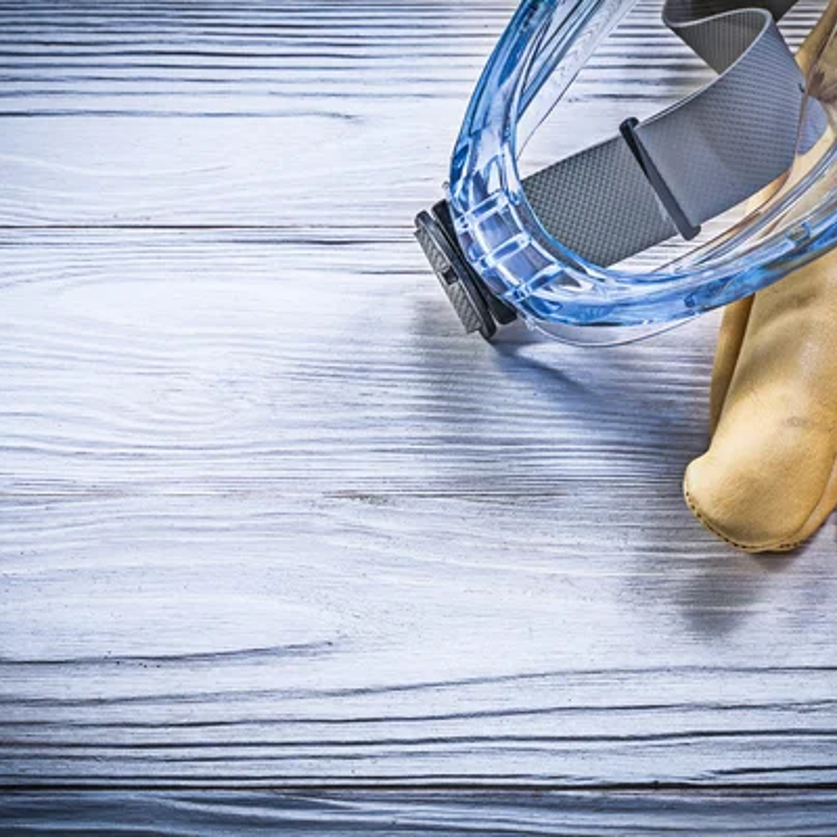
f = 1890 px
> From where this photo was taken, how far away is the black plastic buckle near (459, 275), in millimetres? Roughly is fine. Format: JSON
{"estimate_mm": 400}
